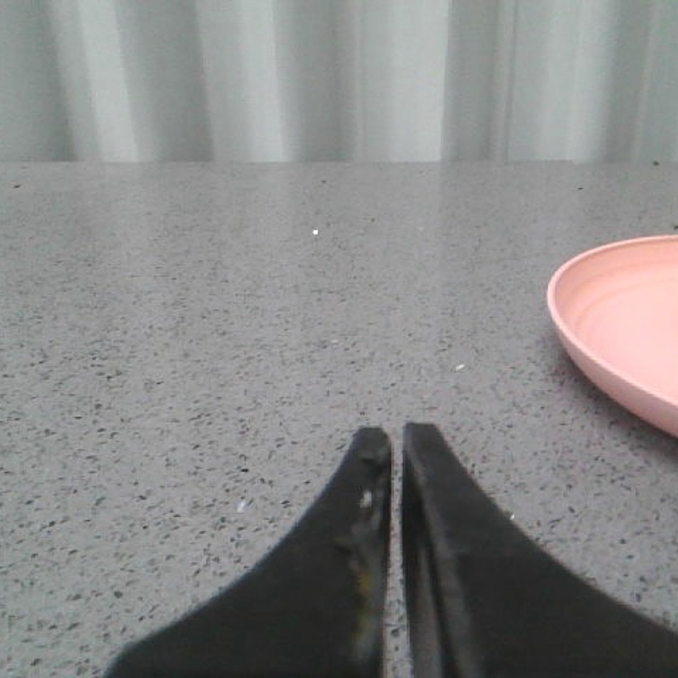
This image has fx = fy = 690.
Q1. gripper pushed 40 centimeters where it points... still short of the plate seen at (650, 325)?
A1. No

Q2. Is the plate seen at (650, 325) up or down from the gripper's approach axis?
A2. Down.

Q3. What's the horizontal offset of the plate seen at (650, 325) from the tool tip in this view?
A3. 5.1 inches right.

